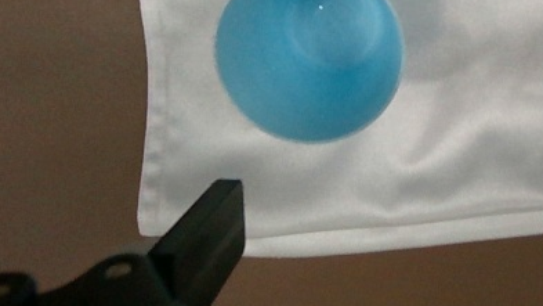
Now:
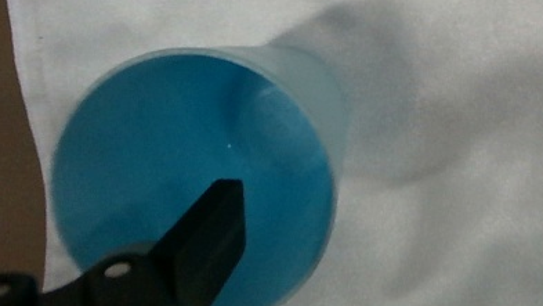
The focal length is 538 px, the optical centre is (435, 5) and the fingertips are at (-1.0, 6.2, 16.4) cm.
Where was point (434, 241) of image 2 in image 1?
[442, 125]
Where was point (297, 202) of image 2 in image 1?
[344, 88]
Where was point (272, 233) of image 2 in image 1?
[325, 108]
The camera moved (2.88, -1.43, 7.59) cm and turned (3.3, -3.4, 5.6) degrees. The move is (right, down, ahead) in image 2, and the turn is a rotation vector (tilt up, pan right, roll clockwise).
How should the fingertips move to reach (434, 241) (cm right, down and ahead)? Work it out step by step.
Same point in image 1: (442, 125)
Lens distortion: small
Without the rotation = (442, 125) rotated by (-3.3, 3.4, -5.6) degrees = (488, 156)
Parallax in y = 156 − 241 = -85 px
Pixels from centre = 156 − 5 = 151 px
Depth = (focal length × move down − pixels from centre × move ahead) ÷ parallax = (538 × (-1.43) − 151 × 7.59) ÷ (-85) = (-769.34 − 1146.09) ÷ (-85) = -1915.43 ÷ (-85) = 22.5 cm
Right of the camera = (x − centre x) × depth ÷ focal length = (434 − 435) × 22.5 ÷ 538 = 0.0 cm
Down from the camera = (y − centre y) × depth ÷ focal length = (241 − 5) × 22.5 ÷ 538 = 9.9 cm
From the fingertips = (right, down, depth) − fingertips = (0.0, 9.9, 22.5) − (-1.0, 6.2, 16.4) = (1.0, 3.7, 6.1) cm
Between the fingers? no
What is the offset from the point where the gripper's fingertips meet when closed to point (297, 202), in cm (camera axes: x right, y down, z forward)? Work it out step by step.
Same point in image 1: (344, 88)
Lens distortion: small
Without the rotation = (344, 88) rotated by (-3.3, 3.4, -5.6) degrees = (386, 126)
Parallax in x = 386 − 297 = 89 px
Pixels from centre = 386 − 435 = -49 px
Depth = (focal length × move right − pixels from centre × move ahead) ÷ parallax = (538 × 2.88 − (-49) × 7.59) ÷ 89 = (1549.44 − (-371.91)) ÷ 89 = 1921.35 ÷ 89 = 21.6 cm
Right of the camera = (x − centre x) × depth ÷ focal length = (297 − 435) × 21.6 ÷ 538 = -5.5 cm
Down from the camera = (y − centre y) × depth ÷ focal length = (202 − 5) × 21.6 ÷ 538 = 7.9 cm
From the fingertips = (right, down, depth) − fingertips = (-5.5, 7.9, 21.6) − (-1.0, 6.2, 16.4) = (-4.5, 1.7, 5.2) cm
Between the fingers? no
